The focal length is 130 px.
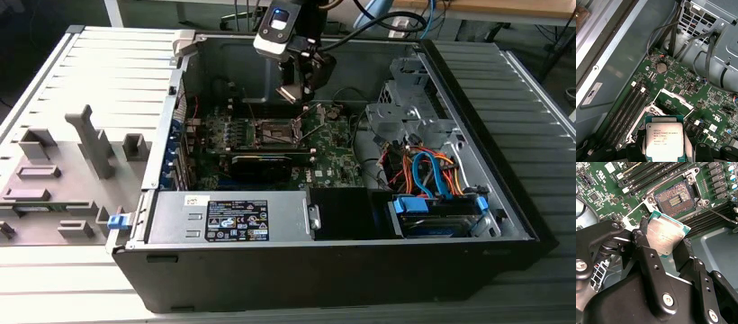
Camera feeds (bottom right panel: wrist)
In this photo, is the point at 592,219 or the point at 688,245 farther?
the point at 592,219

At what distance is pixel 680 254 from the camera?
0.143 m

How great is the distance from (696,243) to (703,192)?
3.74 inches

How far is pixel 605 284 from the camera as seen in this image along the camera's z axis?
0.314 meters

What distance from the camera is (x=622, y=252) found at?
0.115 meters

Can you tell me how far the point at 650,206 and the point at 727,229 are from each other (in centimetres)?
15.5

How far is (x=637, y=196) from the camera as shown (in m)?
0.228

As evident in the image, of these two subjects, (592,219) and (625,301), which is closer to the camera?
(625,301)

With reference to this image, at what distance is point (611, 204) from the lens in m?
0.236

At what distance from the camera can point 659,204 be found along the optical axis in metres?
0.233

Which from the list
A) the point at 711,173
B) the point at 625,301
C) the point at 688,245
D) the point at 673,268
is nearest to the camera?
the point at 625,301

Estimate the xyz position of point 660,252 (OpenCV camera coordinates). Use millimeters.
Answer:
(4, 12, 158)

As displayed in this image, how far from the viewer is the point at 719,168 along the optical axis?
202mm

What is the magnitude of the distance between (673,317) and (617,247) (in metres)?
0.070

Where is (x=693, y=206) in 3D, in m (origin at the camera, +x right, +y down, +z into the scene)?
(0.064, -0.065, 0.235)

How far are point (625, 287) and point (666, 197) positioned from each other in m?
0.191

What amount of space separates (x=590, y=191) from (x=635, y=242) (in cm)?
17.5

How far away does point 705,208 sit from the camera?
238 millimetres

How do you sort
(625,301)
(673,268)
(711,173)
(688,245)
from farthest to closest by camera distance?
(673,268), (711,173), (688,245), (625,301)

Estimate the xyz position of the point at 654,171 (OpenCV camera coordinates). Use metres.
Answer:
(-0.003, -0.109, 0.204)

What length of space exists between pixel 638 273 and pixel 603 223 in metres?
0.049

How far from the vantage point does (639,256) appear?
0.091 meters

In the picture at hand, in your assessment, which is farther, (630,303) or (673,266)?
(673,266)
